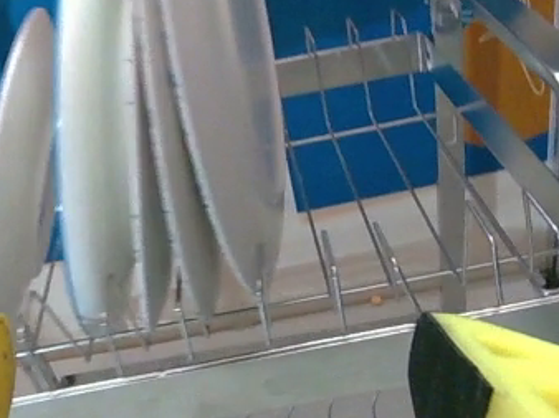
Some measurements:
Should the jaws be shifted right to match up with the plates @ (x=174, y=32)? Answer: No
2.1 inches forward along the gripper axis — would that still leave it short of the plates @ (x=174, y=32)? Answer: Yes
